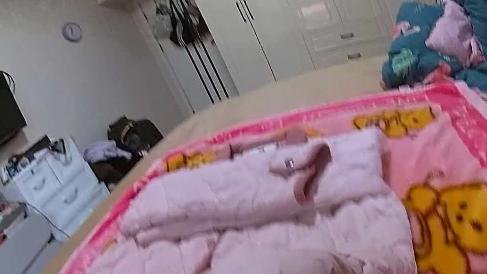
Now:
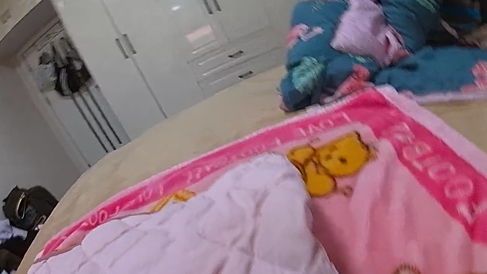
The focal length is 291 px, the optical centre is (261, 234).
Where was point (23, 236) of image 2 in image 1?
[128, 157]
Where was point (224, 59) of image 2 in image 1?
[336, 39]
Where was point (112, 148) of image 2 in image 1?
[219, 99]
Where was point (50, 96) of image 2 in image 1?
[164, 43]
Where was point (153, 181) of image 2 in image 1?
[272, 117]
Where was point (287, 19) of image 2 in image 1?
[394, 14]
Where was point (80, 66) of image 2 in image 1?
[197, 22]
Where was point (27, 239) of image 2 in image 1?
[131, 160]
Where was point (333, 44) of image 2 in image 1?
[427, 42]
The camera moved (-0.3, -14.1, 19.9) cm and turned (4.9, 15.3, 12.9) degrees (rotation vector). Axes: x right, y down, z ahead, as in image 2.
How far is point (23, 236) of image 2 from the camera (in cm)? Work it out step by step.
Same point in image 1: (128, 157)
Lens distortion: too large to triangulate
Estimated depth ≈ 142.0 cm
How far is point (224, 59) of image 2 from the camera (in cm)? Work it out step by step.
Same point in image 1: (336, 39)
Lens distortion: too large to triangulate
Estimated depth ≈ 218.1 cm
